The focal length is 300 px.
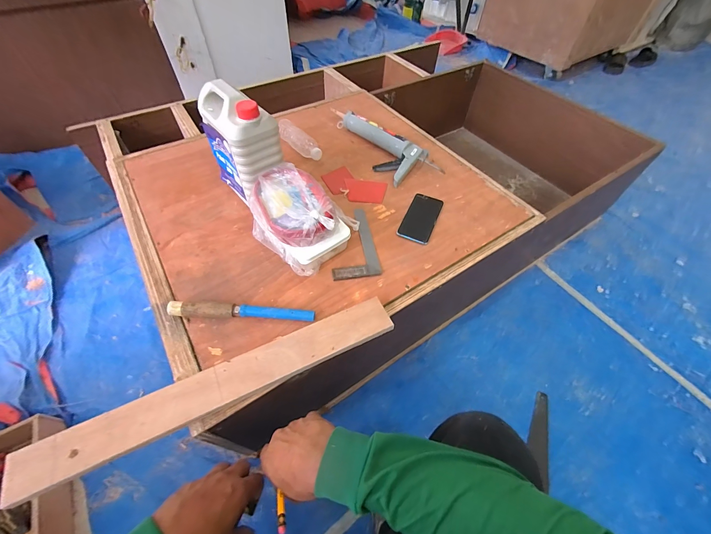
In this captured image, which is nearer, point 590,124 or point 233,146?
point 233,146

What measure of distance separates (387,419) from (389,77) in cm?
140.4

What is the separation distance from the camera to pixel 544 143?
132.4 cm

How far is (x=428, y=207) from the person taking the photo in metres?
0.749

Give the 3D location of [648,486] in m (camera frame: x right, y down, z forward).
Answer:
(0.692, 0.517, 0.714)

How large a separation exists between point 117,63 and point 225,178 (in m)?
1.044

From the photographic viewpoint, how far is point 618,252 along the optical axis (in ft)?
3.728

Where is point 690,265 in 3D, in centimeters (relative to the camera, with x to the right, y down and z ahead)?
(122.6, -0.5, 110.7)

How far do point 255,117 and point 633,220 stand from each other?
1469 millimetres

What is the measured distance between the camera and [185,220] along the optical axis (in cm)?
69.8

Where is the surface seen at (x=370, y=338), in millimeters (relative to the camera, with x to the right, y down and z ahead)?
(28, 127, 541)

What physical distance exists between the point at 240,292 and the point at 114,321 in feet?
1.898

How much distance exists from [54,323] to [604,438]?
60.74 inches

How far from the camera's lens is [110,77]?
1.250 metres

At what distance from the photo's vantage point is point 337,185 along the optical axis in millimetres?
781

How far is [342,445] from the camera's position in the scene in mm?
324

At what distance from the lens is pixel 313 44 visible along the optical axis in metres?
2.058

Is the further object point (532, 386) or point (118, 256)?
point (118, 256)

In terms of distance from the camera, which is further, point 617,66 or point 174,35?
point 617,66

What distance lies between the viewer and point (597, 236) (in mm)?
1168

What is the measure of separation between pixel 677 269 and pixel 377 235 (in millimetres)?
1188

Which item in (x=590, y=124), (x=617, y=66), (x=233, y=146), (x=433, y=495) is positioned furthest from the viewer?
(x=617, y=66)

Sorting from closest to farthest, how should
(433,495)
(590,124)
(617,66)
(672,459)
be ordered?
(433,495)
(672,459)
(590,124)
(617,66)
